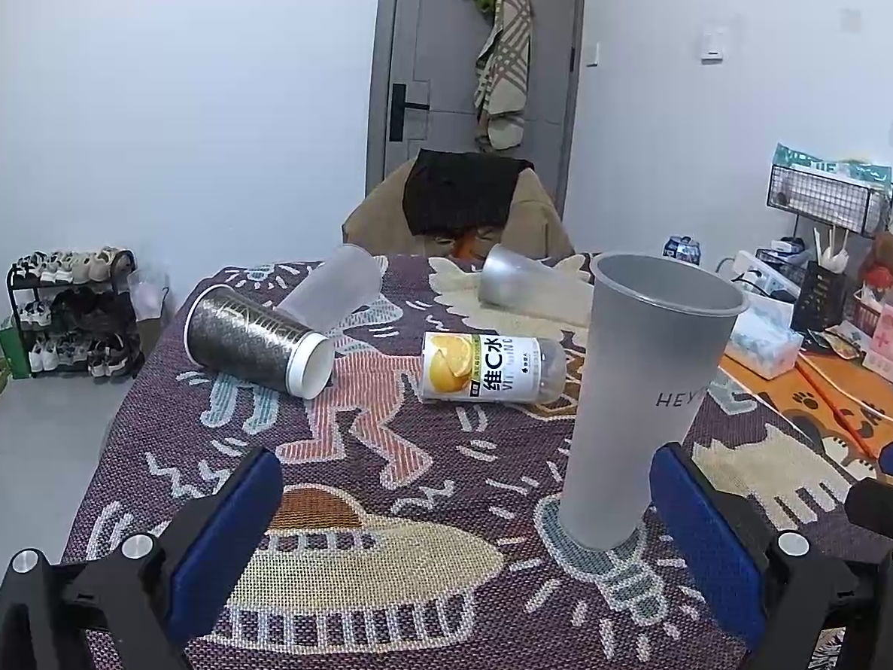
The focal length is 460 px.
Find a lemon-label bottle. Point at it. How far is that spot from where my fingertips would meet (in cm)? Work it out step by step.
Where the fingertips would meet: at (462, 440), depth ~ 13.1 cm
Lemon-label bottle: at (495, 369), depth ~ 40.3 cm
Ahead = object depth - fingertip depth = 40.3 - 13.1 = 27.2 cm
Right of the fingertips ~ 2.8 cm
Down from the fingertips ~ 0.8 cm
Distance = sqrt(ahead**2 + right**2 + down**2) = sqrt(27.2**2 + 2.8**2 + 0.8**2) = 27.4 cm
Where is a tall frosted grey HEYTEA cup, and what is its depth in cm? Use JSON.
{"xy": [645, 395], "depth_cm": 21.4}
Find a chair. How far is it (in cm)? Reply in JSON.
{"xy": [379, 217], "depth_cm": 120.4}
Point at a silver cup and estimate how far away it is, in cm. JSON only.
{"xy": [525, 278], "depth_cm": 61.7}
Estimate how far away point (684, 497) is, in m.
0.092
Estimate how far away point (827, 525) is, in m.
0.276
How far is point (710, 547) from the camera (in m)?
0.077
